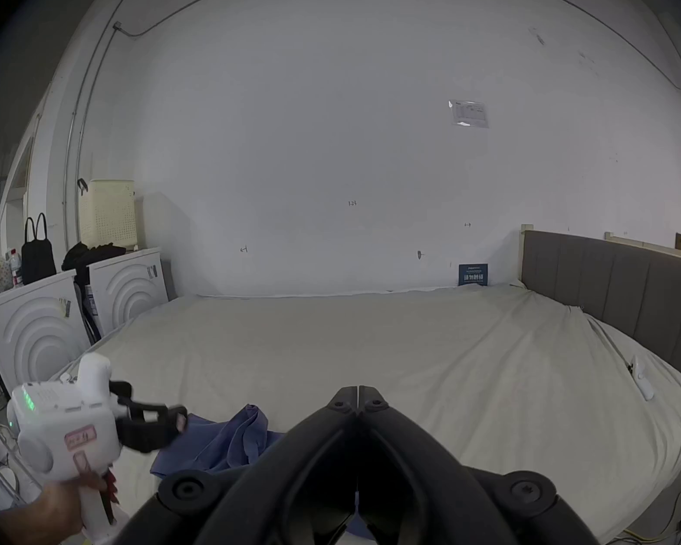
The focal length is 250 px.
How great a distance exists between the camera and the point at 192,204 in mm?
1375

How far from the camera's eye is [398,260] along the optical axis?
1.280 metres

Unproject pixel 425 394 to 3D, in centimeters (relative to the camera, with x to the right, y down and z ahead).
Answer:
(17.6, 25.6, 45.6)

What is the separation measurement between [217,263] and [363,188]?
38.51 inches

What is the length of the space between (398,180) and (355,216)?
295mm

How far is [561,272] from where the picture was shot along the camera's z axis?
0.746 m

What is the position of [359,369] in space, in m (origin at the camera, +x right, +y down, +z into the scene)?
(0.045, 0.239, 0.574)

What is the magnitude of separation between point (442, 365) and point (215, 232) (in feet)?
4.627

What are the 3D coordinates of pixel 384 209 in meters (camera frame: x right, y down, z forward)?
(0.226, -0.331, 1.239)

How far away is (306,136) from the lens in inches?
47.67

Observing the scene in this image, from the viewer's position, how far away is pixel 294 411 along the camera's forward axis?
1.457 feet

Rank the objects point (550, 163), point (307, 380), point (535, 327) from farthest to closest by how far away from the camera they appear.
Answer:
point (550, 163) → point (535, 327) → point (307, 380)

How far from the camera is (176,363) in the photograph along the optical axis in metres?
0.617

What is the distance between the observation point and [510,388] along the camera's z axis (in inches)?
16.06

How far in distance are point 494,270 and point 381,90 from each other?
3.895ft

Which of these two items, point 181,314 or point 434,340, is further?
point 181,314

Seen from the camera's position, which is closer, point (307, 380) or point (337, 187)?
point (307, 380)

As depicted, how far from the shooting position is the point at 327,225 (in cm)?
129.2

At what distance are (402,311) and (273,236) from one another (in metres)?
0.817

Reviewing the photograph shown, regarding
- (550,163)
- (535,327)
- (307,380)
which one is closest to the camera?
(307,380)

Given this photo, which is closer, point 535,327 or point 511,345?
point 511,345

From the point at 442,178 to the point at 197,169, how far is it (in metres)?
1.462

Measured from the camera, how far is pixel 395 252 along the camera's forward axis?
4.182 ft
